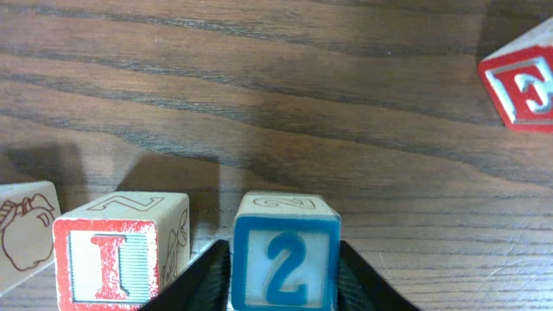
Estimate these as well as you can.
Query: What vertical jog, in the end effector's frame, puts the fingertips in line with the large pale cube at pixel (29, 204) (cm)?
Result: A correction of 1.5 cm up.
Query: Along the approach vector, what's the offset from the TCP to the large pale cube at pixel (29, 204) (cm)?
Result: Something like 0.8 cm.
Query: For alignment with the large pale cube at pixel (29, 204), would you move the gripper left or right?
Result: Going by the photo, left.
